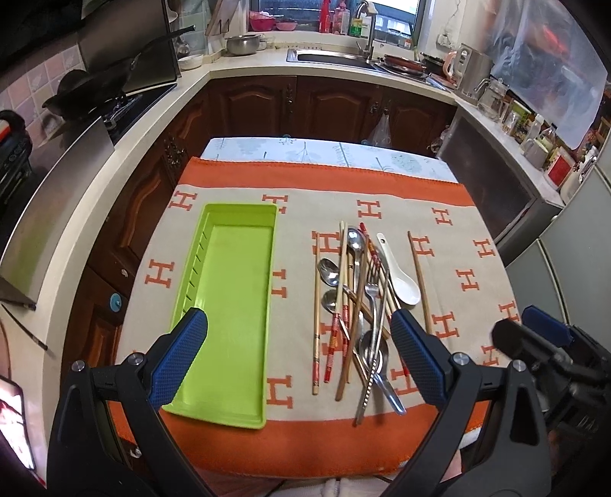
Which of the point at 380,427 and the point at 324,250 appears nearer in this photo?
the point at 380,427

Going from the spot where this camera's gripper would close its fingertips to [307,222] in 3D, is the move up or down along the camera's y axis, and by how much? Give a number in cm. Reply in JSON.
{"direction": "up", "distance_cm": 6.5}

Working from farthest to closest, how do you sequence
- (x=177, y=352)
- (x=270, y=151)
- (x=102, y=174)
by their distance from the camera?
1. (x=270, y=151)
2. (x=102, y=174)
3. (x=177, y=352)

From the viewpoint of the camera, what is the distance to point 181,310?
257 mm

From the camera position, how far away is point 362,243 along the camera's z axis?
14.27 inches

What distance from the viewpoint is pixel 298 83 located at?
2.541 feet

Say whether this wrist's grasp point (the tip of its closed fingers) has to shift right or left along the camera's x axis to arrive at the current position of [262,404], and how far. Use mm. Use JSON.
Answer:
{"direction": "left", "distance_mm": 40}

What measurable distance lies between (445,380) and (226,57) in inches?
51.18

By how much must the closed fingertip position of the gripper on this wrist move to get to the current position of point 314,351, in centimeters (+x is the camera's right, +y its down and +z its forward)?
(1.9, 10.5, 14.2)

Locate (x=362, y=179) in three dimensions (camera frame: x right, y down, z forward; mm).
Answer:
(131, -128, 471)

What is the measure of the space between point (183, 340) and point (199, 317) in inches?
0.73

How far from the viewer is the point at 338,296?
1.019ft

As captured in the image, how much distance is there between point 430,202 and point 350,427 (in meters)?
0.45

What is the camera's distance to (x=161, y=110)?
0.47 meters

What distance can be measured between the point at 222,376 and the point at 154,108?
2.169 feet

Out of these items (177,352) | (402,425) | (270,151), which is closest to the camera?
(177,352)

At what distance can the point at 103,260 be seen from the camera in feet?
1.03

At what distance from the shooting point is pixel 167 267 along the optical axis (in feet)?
1.06

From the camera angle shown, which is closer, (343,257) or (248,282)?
(248,282)

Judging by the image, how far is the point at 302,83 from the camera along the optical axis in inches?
30.61

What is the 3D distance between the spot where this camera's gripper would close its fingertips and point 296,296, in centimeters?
19.1

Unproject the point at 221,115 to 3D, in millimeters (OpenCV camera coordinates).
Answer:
(-334, -534, 868)

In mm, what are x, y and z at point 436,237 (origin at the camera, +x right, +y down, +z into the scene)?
(262, -5, 397)

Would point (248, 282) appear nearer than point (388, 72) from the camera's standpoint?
Yes

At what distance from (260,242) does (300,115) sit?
75.5 centimetres

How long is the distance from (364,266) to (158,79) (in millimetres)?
930

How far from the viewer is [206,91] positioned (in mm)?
740
